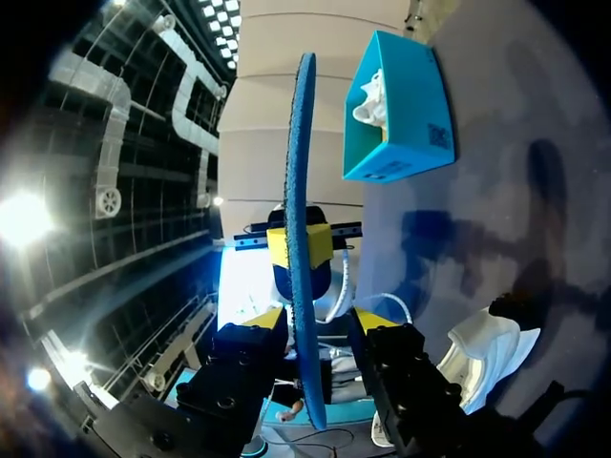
From the viewpoint, pixel x=363, y=242 is farther than the insole located at x=304, y=191 by approximately 2.5 feet.
From the viewpoint, pixel x=208, y=320 is farther than pixel x=454, y=227 by approximately 17.6 feet.
From the viewpoint, pixel x=251, y=145 is farther than pixel x=369, y=234 by approximately 2.7 feet.
From the viewpoint of this photo, pixel x=195, y=251 is 16.7 feet away.
The range from the camera to pixel x=162, y=200 is 12.2 feet.
Straight-line distance, the insole located at x=304, y=191 to pixel x=369, y=234: 2.3 feet.
